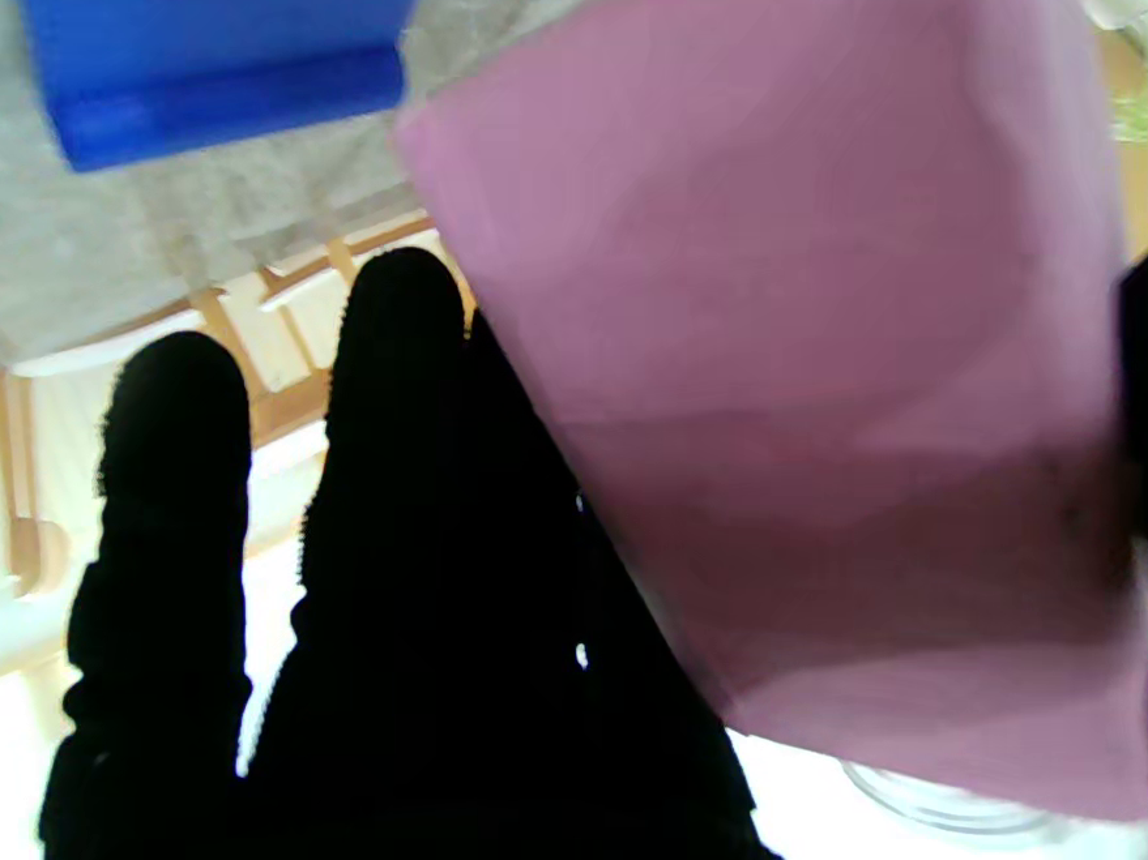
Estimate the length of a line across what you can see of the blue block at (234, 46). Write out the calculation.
Physical size ≈ 11.1 cm
Edge pixels: (29, 46), (398, 46)
Apparent size = 398 - 29 = 369 px
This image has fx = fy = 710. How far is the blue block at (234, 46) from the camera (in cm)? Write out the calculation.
Distance = focal length × physical size / apparent size = 710 × 11.1 / 369 = 21.4 cm
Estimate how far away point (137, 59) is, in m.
0.196
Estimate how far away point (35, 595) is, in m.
0.439
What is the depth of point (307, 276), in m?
0.490
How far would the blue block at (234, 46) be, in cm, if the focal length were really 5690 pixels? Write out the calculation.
Distance = focal length × physical size / apparent size = 5690 × 11.1 / 369 = 171.2 cm
